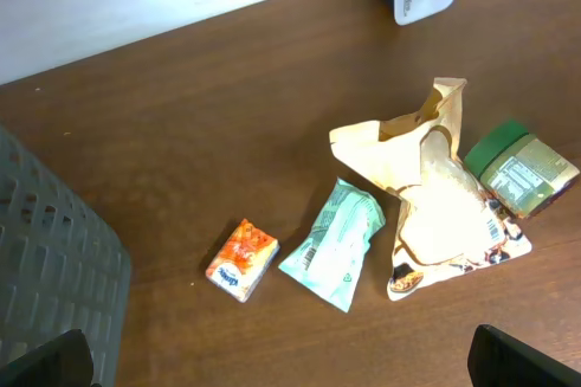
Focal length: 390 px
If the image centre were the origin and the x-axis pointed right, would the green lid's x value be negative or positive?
positive
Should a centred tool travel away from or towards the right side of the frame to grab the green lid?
towards
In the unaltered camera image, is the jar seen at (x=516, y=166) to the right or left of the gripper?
right
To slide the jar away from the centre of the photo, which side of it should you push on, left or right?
left
